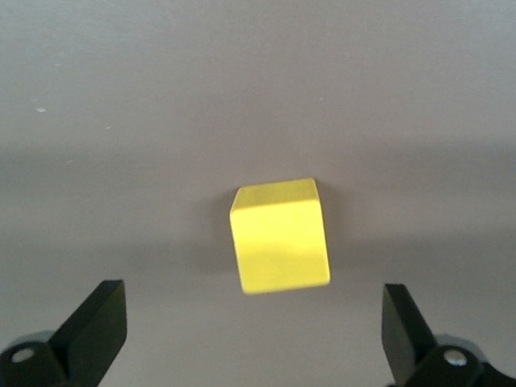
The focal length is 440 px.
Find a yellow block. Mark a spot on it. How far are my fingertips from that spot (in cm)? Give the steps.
Where the fingertips would meet: pixel (258, 294), depth ≈ 16.4 cm
Yellow block: pixel (278, 235), depth ≈ 24.2 cm
Ahead = object depth − fingertip depth = 24.2 − 16.4 = 7.8 cm
Right of the fingertips ≈ 0.6 cm
Down from the fingertips ≈ -0.4 cm
Total distance = √(ahead² + right² + down²) = √(7.8² + 0.6² + (-0.4)²) = 7.8 cm
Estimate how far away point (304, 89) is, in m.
0.27
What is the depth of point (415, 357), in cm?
11.3
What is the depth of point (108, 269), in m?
0.29
